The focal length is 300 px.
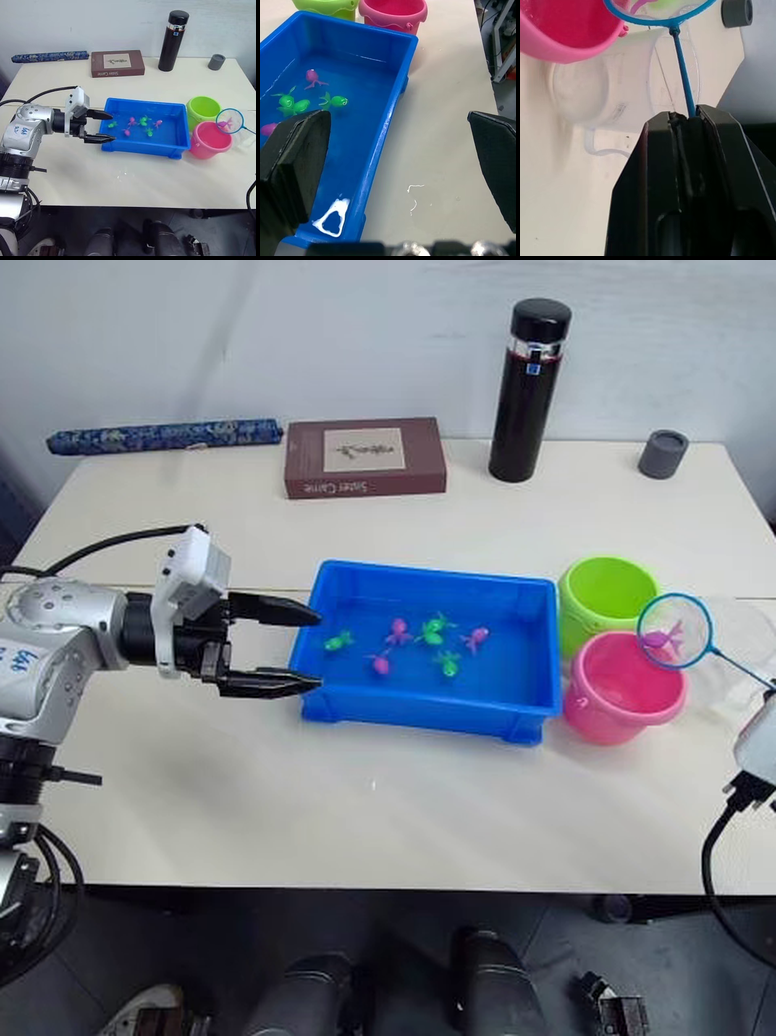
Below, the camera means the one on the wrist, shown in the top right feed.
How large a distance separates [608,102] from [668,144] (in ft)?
0.55

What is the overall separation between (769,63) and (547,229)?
0.71 m

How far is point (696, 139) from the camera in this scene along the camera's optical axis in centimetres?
7.5

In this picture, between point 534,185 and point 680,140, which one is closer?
point 680,140

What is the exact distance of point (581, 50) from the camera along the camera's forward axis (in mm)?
177

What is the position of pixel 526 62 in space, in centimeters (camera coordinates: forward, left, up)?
(23.6, 9.6, 5.2)

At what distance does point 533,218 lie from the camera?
25.3 centimetres

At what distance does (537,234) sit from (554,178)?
46 millimetres

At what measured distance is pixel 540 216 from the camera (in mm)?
259

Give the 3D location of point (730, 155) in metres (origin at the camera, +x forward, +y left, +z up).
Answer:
(0.064, -0.018, -0.006)

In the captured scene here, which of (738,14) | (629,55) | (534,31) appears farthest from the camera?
(738,14)

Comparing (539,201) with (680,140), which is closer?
(680,140)

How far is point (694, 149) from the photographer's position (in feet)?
0.24

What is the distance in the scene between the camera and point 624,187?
0.07 metres

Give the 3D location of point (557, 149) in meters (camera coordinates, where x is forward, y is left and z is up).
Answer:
(0.269, 0.079, -0.019)

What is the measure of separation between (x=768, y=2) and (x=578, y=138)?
0.61m

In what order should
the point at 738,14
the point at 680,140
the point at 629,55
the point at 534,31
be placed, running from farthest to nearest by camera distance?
the point at 738,14, the point at 629,55, the point at 534,31, the point at 680,140

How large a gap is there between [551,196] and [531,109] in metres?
0.08

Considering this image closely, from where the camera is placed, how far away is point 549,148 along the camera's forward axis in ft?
0.86

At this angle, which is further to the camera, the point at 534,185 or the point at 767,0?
the point at 767,0

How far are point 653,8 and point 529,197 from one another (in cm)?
17.8

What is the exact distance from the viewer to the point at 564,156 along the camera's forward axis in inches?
10.84

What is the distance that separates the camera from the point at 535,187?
0.831ft
